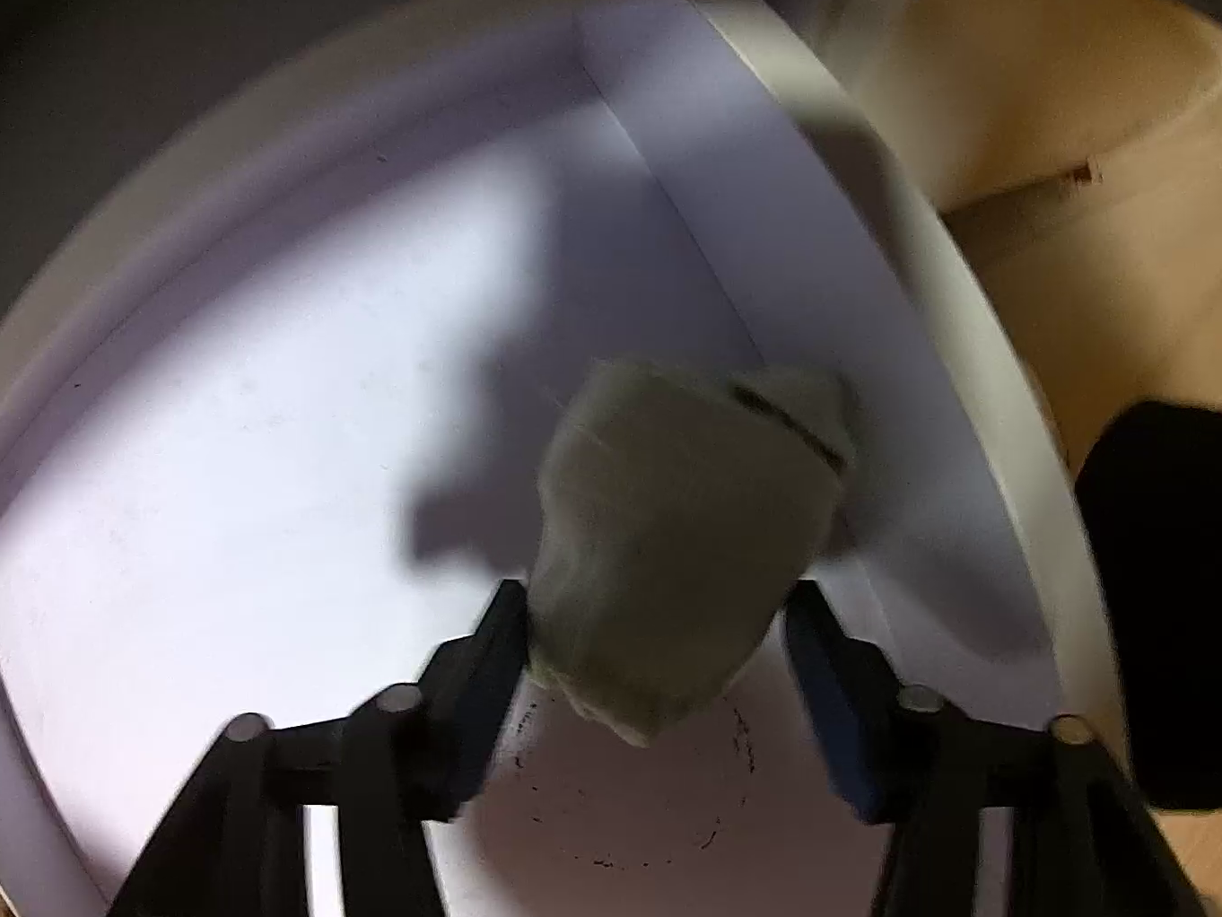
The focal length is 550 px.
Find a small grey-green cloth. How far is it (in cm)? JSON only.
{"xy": [692, 496], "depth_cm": 9.8}
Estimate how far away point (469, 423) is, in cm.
15.6
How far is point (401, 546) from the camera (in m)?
0.149
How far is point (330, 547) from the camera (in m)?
0.147
